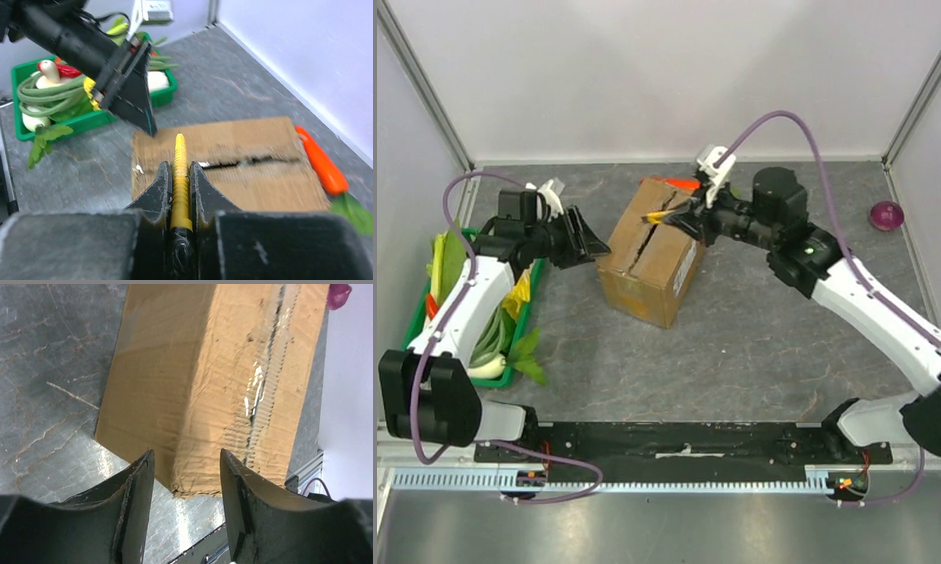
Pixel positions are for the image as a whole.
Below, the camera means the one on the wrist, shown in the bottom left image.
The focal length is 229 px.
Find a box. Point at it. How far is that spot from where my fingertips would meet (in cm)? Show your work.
Where the fingertips would meet: pixel (186, 454), depth ≈ 14.9 cm
Box: pixel (210, 383), depth ≈ 15.8 cm
Ahead = object depth - fingertip depth = 15.8 - 14.9 = 0.9 cm
Right of the fingertips ≈ 1.6 cm
Down from the fingertips ≈ -4.8 cm
Straight-line distance = sqrt(ahead^2 + right^2 + down^2) = sqrt(0.9^2 + 1.6^2 + (-4.8)^2) = 5.1 cm
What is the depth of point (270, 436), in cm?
21.2
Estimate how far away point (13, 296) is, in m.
0.213
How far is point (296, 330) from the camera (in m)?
0.212
